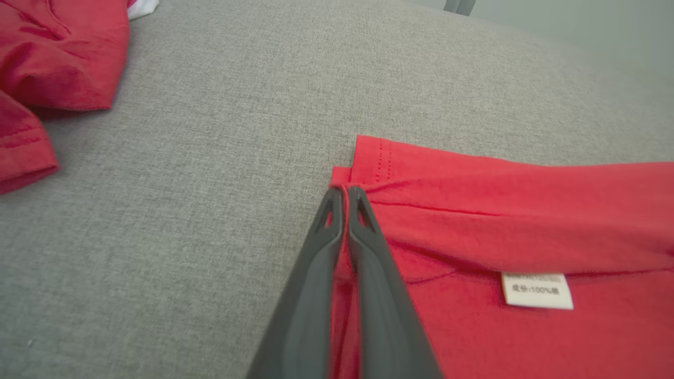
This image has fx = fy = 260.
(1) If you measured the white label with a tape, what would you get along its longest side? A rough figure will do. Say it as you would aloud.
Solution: Three centimetres
